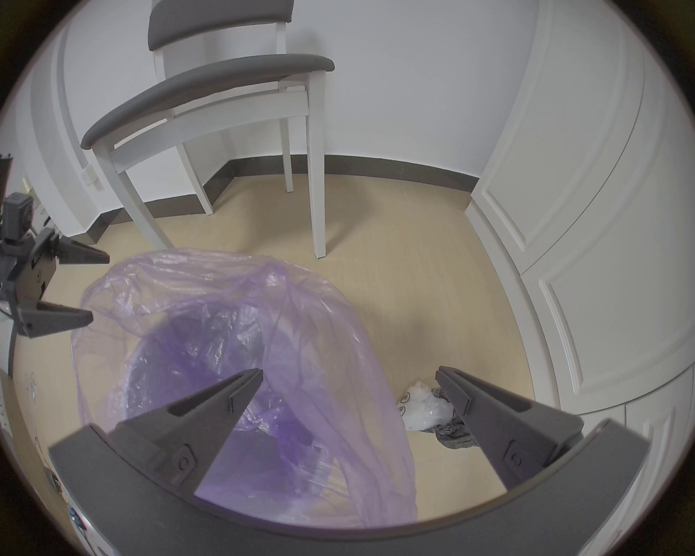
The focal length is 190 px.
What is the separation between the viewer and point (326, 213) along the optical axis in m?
0.632

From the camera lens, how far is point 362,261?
0.522 metres

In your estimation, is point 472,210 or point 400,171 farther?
point 400,171

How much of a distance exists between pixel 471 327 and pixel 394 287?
0.235m

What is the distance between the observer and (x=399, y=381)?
353 millimetres

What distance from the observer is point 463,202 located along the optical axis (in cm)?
77.1

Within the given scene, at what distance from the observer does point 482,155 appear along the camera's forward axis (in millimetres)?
663

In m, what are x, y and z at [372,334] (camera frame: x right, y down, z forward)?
(0.056, 0.126, 0.408)

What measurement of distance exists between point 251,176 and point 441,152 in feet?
2.909

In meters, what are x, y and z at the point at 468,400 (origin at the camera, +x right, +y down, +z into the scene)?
(0.051, 0.051, 0.061)

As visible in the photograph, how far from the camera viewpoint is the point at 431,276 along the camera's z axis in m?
0.512

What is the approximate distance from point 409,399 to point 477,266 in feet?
1.600

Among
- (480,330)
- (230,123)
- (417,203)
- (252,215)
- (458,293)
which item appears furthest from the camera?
(417,203)

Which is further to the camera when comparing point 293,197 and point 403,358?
point 293,197

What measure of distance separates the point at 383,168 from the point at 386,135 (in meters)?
0.149

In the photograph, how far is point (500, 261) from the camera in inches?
20.43

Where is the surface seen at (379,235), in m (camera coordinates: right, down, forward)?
(0.103, -0.138, 0.587)

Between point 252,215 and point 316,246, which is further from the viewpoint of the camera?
point 252,215

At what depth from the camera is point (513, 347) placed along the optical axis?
39.8cm

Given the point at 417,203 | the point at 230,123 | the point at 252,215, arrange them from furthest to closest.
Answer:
the point at 417,203, the point at 252,215, the point at 230,123

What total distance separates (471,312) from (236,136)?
1.083m

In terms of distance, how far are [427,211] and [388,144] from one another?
13.14 inches

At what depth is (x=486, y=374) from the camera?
360 mm
